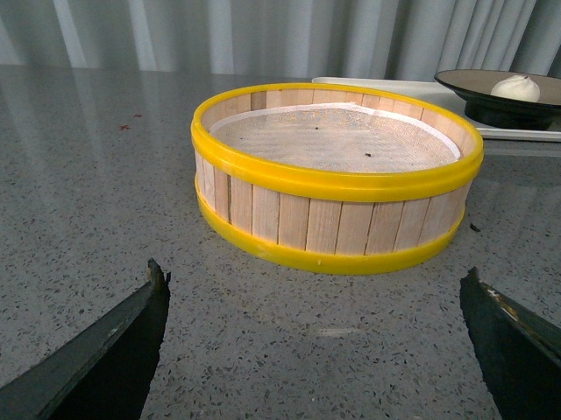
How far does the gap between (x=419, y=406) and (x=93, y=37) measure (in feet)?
2.64

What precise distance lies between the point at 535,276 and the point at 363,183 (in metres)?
0.14

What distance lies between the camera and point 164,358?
16.1 centimetres

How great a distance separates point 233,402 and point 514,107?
471mm

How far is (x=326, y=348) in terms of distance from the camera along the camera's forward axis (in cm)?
17.0

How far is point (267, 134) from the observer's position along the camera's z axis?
339 mm

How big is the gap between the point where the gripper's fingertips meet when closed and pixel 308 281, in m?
0.11

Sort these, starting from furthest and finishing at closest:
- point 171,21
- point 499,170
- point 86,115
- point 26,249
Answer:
1. point 171,21
2. point 86,115
3. point 499,170
4. point 26,249

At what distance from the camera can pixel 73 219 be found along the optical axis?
9.86 inches

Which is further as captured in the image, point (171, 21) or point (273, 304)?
point (171, 21)

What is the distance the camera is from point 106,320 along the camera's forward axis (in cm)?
7.7

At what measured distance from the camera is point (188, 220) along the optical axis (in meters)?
0.26

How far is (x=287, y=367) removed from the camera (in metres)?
0.16

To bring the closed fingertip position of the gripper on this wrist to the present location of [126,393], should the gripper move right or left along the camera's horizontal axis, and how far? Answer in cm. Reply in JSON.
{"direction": "left", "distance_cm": 4.3}

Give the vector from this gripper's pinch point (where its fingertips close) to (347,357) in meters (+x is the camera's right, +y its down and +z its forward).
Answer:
(0.023, 0.046, 0.064)

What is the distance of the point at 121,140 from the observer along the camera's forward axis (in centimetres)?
38.2

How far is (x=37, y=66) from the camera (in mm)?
704

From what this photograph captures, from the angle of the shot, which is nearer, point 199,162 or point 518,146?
point 199,162

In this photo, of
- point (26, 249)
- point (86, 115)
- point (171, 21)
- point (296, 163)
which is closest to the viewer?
point (26, 249)

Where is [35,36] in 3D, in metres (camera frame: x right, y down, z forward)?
(-0.486, -0.356, 0.689)

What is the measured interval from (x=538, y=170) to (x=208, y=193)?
0.35 metres

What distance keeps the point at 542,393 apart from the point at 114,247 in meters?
0.23

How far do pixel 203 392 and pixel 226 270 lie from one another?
0.08 m

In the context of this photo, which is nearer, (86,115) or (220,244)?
(220,244)

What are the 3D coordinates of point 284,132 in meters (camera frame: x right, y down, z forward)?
(0.004, -0.082, 0.346)

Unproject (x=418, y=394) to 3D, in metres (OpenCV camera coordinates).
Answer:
(0.060, 0.078, 0.151)

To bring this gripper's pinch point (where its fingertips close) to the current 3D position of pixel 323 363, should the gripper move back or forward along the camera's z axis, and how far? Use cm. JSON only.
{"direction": "forward", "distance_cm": 6.1}
